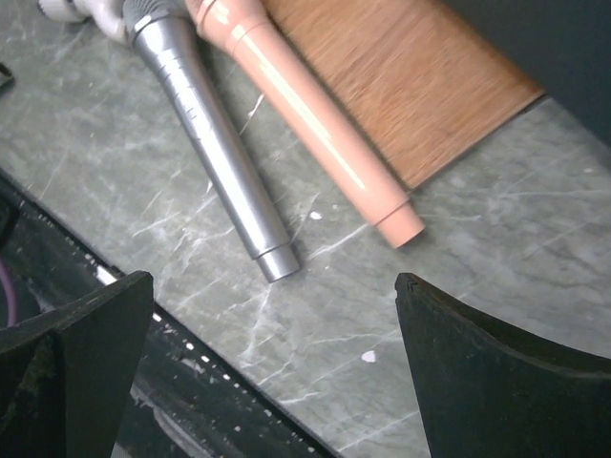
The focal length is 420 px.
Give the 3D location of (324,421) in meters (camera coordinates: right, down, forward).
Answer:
(0.013, 0.141, 0.304)

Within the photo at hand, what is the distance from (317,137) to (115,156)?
0.19 metres

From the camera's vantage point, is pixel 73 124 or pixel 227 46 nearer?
pixel 227 46

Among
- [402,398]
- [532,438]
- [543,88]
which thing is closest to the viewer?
[532,438]

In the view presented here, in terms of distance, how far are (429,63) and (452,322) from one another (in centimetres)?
21.6

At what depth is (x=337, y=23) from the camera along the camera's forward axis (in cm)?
28.2

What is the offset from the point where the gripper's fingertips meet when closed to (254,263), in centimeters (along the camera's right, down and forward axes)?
(-2.7, 0.9, 16.7)

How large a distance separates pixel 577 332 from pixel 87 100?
41.2 cm

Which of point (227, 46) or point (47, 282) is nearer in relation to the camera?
point (227, 46)

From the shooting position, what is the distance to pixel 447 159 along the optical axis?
10.38 inches

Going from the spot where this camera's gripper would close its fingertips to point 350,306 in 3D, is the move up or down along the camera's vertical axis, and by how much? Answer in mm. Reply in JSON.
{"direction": "down", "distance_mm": 37}

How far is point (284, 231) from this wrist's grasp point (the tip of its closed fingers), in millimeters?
143

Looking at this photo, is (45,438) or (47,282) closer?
(45,438)

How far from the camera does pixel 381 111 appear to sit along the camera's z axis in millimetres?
275

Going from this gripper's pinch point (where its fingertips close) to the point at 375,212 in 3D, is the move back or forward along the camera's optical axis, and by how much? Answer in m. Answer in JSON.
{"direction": "forward", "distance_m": 0.114}

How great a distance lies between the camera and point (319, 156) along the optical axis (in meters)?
0.28

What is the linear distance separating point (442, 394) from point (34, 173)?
0.40 metres

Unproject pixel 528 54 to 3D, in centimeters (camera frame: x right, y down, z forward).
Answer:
(11.9, -9.3, 22.5)

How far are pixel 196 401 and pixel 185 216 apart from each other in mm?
150

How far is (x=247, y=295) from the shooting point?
1.043 feet

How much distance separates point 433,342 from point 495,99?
0.20 m

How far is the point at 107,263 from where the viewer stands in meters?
0.36

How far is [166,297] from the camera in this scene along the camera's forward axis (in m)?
0.34

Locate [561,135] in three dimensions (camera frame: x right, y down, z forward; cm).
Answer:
(15.7, -5.8, 25.9)

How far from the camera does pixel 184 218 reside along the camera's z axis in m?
0.33

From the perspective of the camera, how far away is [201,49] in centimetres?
32.3

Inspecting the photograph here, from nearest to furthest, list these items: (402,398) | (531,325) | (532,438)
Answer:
(532,438) → (531,325) → (402,398)
